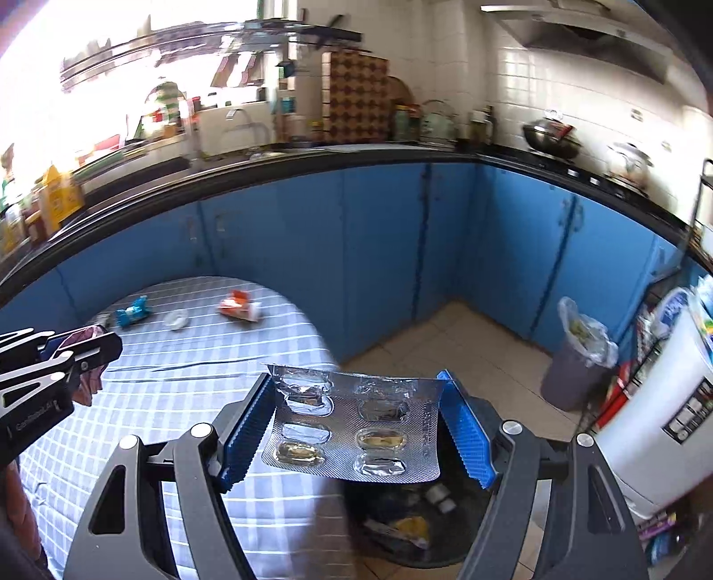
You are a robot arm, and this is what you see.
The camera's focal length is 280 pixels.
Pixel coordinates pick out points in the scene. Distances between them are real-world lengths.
> Estimate the distance that separates point (x=379, y=154) and point (x=268, y=101).
0.562 m
> What depth would a depth sensor at the camera report for point (x=320, y=270)?
0.764 m
> How far away does point (x=179, y=313) sit from the point where this was shot?
0.381 m
